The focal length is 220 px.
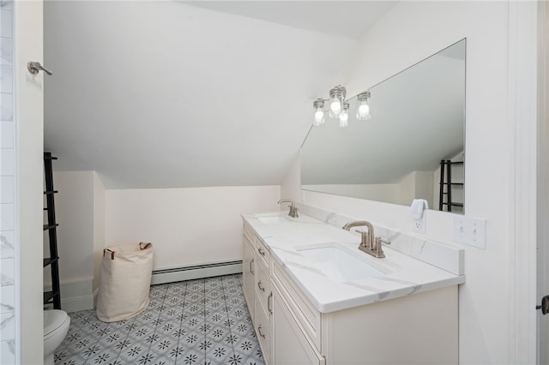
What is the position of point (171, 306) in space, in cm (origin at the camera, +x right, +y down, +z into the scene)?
(-100, 120, 217)

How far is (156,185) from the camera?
2537mm

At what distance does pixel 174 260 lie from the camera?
2662 mm

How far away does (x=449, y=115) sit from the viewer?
3.39ft

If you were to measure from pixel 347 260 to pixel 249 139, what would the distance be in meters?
1.40

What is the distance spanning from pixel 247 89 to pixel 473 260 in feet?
5.46

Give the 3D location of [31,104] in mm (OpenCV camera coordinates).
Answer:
(-1069, -341, 985)

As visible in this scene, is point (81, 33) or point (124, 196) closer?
point (81, 33)

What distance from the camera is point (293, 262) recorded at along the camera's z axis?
41.9 inches

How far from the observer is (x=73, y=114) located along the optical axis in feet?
5.44

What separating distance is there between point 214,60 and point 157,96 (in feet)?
1.67

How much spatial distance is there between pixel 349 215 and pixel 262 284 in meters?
0.78

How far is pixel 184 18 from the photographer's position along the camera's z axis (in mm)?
1319

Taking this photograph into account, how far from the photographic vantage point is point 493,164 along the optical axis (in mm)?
851

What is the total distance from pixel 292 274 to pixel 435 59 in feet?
4.01

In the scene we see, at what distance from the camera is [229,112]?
1872 mm

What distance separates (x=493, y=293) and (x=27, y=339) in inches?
74.5

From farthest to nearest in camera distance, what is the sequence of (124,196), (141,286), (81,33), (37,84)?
(124,196) > (141,286) > (81,33) > (37,84)

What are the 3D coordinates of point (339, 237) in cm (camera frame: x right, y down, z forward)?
(43, 37, 148)

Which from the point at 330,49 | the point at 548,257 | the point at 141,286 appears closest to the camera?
the point at 548,257

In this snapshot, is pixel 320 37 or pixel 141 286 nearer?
pixel 320 37

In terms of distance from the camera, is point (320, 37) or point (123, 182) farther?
point (123, 182)

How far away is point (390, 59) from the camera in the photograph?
4.45ft
